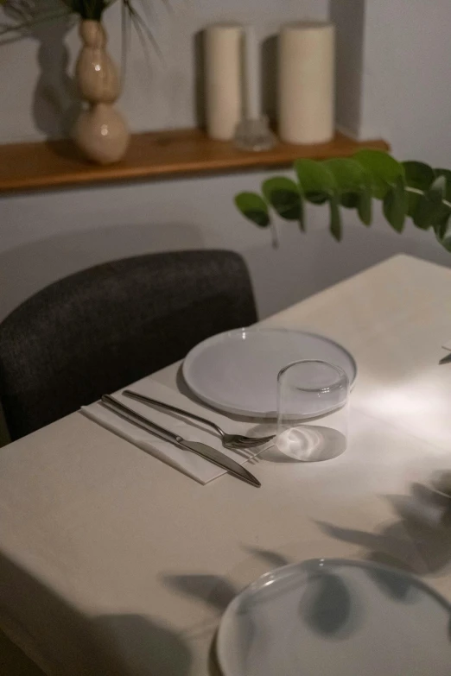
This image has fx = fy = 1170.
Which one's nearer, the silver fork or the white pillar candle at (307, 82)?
silver fork
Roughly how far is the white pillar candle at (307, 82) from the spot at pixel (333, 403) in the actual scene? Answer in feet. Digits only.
3
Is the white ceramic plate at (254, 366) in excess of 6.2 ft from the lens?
Nope.
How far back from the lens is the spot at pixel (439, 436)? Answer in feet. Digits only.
4
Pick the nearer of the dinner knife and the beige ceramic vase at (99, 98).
dinner knife
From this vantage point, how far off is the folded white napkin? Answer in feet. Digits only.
4
